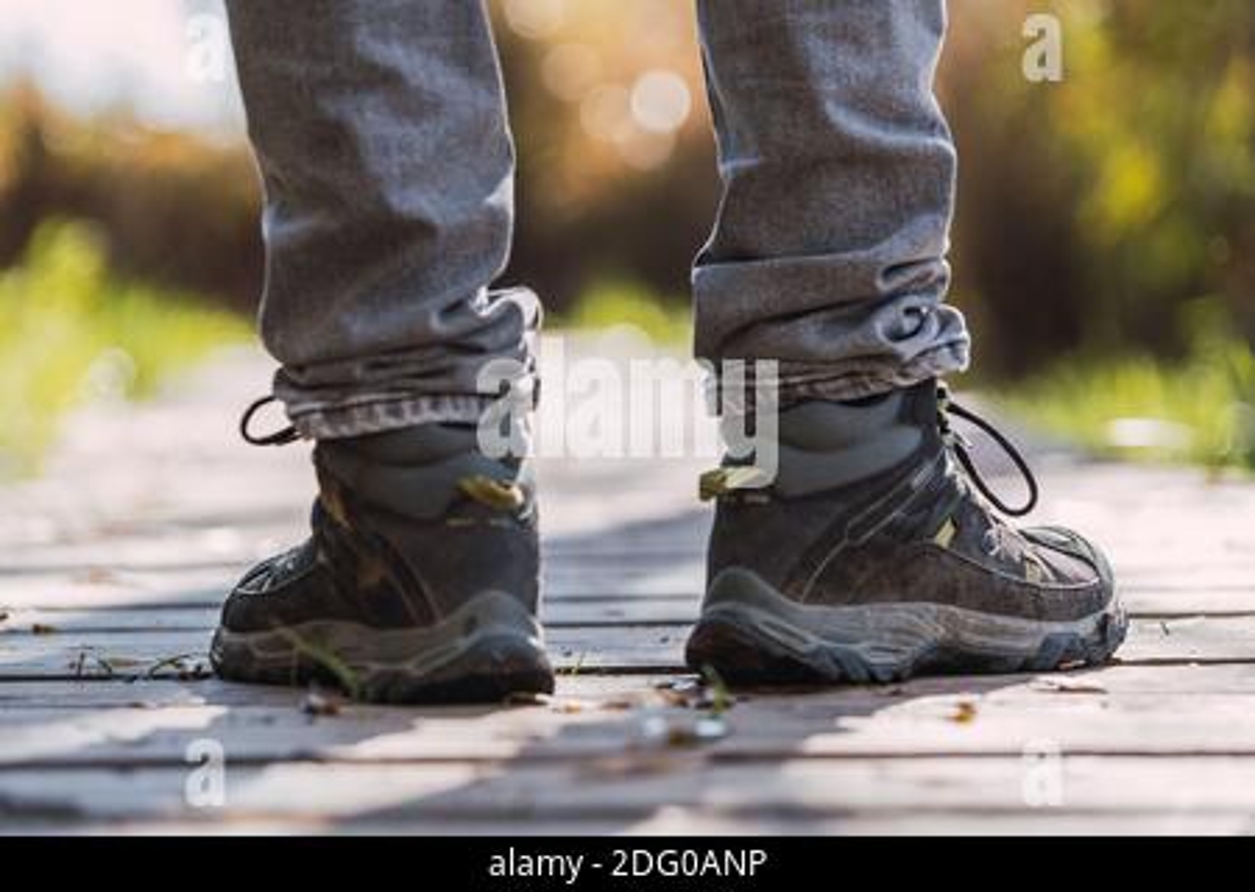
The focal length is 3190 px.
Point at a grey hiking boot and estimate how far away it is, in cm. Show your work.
Position in the image: (888, 561)
Opposite edges: (715, 533), (1111, 589)
Apparent span = √((1111 − 715)² + (589 − 533)²) = 400 px
True span ≈ 22.7 cm
Depth = focal length × true span ÷ apparent span = 3190 × 22.7 ÷ 400 = 181.0 cm
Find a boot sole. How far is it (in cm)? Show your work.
Position in the image: (882, 636)
Opposite edges: (693, 636), (1122, 642)
Apparent span = √((1122 − 693)² + (642 − 636)²) = 429 px
True span ≈ 24.2 cm
Depth = focal length × true span ÷ apparent span = 3190 × 24.2 ÷ 429 = 179.9 cm
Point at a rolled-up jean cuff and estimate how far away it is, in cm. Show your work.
Position in the image: (852, 377)
Opposite edges: (723, 400), (969, 358)
Apparent span = √((969 − 723)² + (400 − 358)²) = 250 px
True span ≈ 14.0 cm
Depth = focal length × true span ÷ apparent span = 3190 × 14.0 ÷ 250 = 178.6 cm
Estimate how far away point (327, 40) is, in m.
1.706
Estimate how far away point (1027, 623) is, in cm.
186.4
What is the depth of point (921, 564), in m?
1.831
